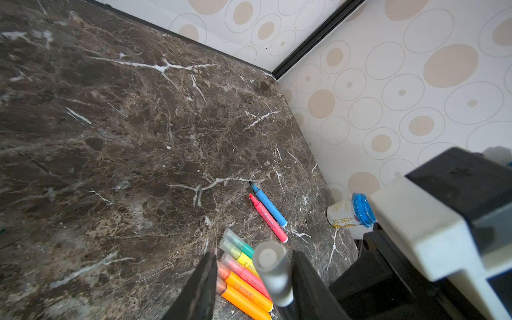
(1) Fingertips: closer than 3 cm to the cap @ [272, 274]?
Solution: Yes
